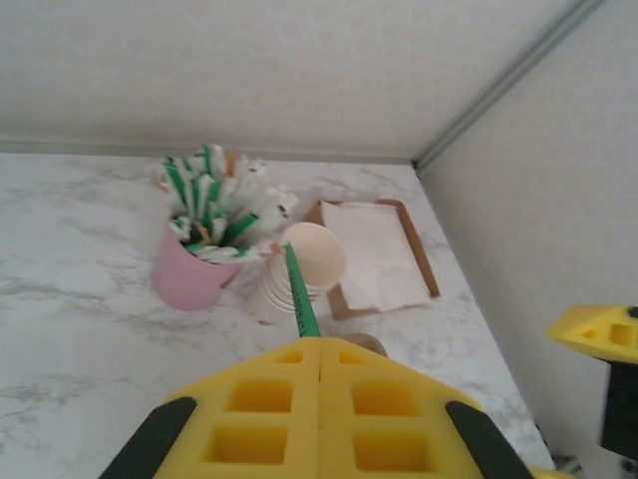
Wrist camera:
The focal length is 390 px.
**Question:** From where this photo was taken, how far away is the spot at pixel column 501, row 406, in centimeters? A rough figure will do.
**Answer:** about 74 cm

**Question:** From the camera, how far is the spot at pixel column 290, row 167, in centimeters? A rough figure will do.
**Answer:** about 79 cm

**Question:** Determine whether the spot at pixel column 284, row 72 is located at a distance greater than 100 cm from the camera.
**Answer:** no

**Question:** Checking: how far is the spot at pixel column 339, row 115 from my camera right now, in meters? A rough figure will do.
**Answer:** about 0.76 m

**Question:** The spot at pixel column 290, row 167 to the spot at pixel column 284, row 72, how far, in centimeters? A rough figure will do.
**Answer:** about 21 cm

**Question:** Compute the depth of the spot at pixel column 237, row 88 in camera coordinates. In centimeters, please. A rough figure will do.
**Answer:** about 61 cm

